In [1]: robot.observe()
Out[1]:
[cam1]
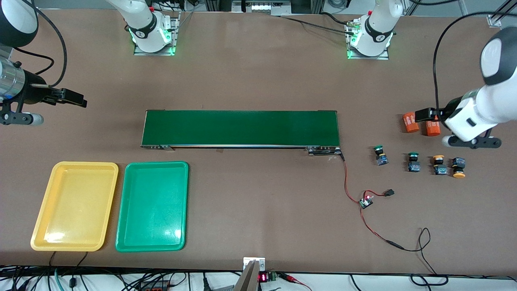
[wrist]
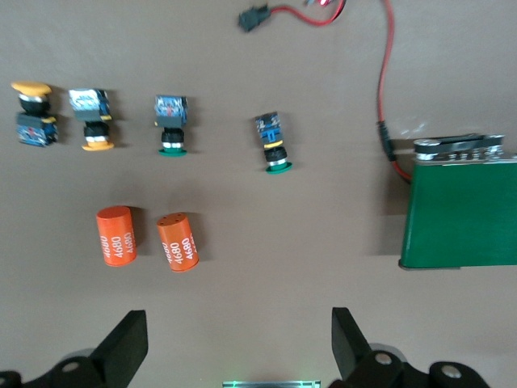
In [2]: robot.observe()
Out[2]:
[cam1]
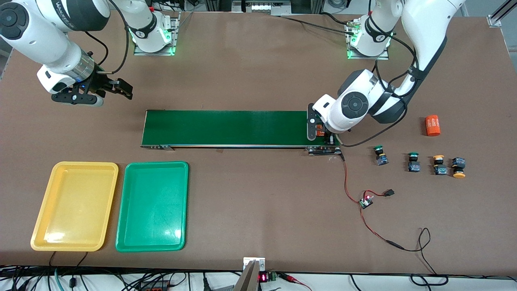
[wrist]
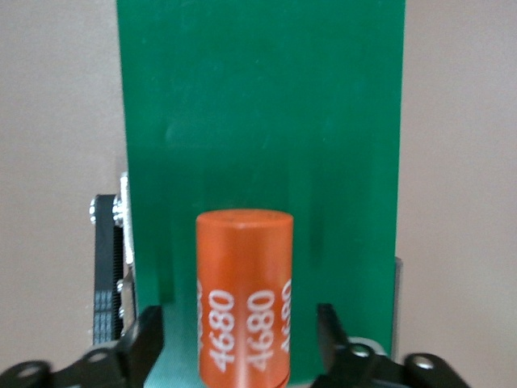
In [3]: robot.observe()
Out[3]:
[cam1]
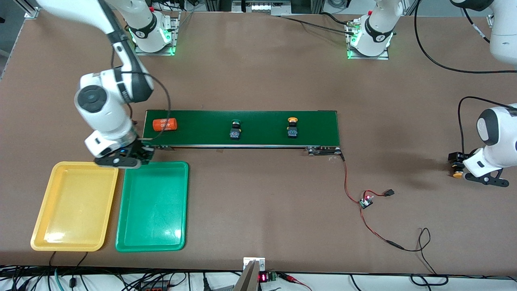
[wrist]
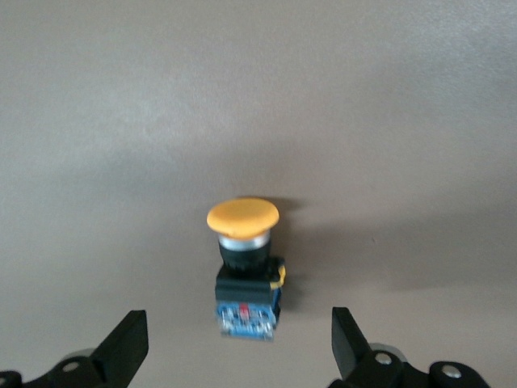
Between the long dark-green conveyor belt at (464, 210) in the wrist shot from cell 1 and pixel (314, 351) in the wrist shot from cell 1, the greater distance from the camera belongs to pixel (314, 351) in the wrist shot from cell 1.
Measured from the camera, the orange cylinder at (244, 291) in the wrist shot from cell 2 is 0.12m away.
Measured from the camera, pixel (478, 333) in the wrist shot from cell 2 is 0.29m away.
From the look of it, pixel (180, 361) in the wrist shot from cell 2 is 0.17m from the camera.
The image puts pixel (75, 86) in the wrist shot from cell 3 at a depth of 0.19m.
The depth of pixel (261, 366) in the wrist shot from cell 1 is 0.60m.
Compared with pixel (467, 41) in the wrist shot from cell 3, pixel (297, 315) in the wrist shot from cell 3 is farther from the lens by 0.06m.
